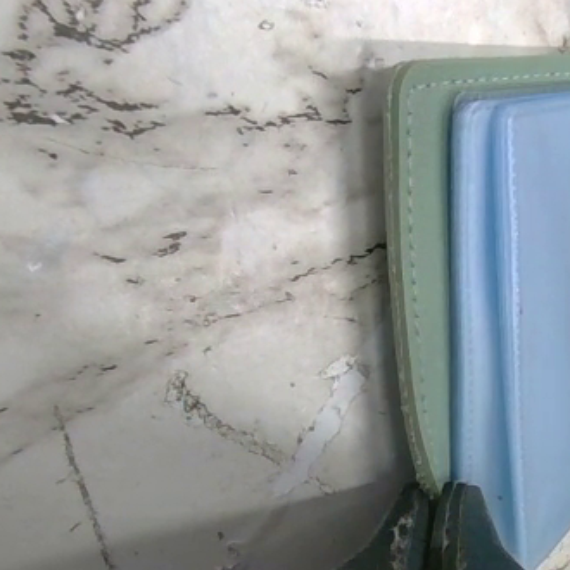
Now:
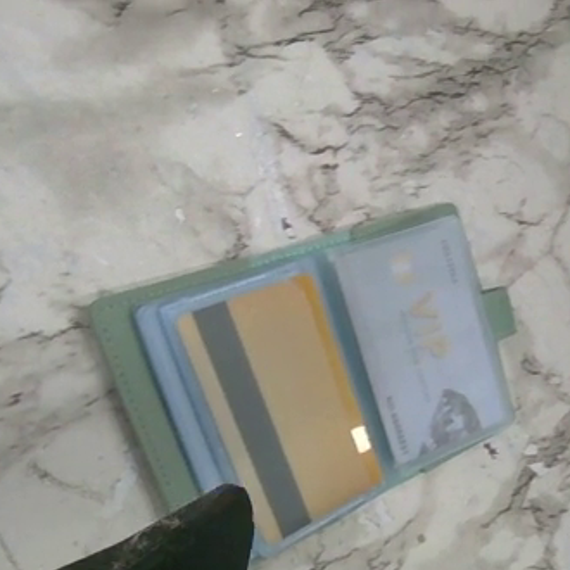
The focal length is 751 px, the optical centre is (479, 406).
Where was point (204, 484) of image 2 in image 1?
[453, 461]
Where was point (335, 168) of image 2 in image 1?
out of view
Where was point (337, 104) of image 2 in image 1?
out of view
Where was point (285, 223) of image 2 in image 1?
out of view
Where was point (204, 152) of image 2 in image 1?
out of view
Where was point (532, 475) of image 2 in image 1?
out of view
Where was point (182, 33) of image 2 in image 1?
out of view
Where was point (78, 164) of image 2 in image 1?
out of view
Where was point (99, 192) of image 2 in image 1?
out of view
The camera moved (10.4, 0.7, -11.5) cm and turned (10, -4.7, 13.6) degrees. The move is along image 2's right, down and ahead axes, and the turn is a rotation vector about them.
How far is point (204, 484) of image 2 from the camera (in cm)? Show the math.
In image 1: (453, 461)
Lens distortion: small
Without the rotation = (453, 461) rotated by (-10, 4.7, -13.6) degrees = (544, 592)
Parallax in x = 544 - 204 = 340 px
Pixels from centre = 544 - 479 = 65 px
Depth = (focal length * move right - pixels from centre * move ahead) / parallax = (751 * 10.4 - 65 * (-11.5)) / 340 = (7810.4 - (-747.5)) / 340 = 8557.9 / 340 = 25.2 cm
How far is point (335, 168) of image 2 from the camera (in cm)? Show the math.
In image 1: out of view, so can't triangulate
Depth ≈ 29.3 cm
